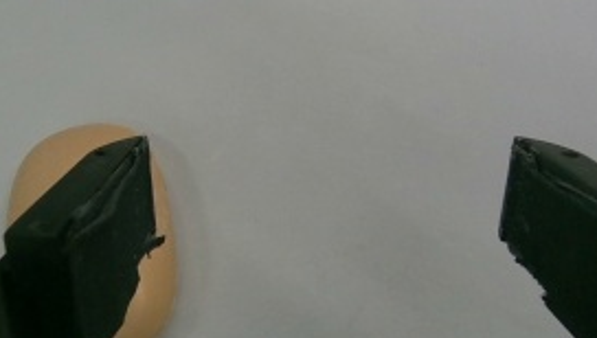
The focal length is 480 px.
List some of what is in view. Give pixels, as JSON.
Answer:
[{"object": "roll", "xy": [58, 172]}]

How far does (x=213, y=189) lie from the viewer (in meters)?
0.204

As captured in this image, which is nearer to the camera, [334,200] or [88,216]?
[88,216]

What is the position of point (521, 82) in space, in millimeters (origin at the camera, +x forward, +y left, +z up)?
(238, -111, 44)

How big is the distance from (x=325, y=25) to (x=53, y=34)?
0.138 metres

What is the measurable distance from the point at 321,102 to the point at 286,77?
0.070 ft

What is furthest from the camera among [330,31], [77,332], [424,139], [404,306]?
[330,31]

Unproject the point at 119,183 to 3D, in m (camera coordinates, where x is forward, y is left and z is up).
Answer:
(0.080, 0.030, -0.002)

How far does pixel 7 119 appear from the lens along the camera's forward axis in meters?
0.211

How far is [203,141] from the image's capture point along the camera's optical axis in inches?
8.38

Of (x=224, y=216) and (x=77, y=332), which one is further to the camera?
(x=224, y=216)

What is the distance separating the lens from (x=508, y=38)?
0.819ft

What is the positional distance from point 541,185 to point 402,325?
0.384ft

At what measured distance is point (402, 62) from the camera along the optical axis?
0.239 m

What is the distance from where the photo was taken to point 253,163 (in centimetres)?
21.0

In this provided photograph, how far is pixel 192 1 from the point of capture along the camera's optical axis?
247mm

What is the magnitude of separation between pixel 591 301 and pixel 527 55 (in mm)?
202

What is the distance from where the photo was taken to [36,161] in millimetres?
178
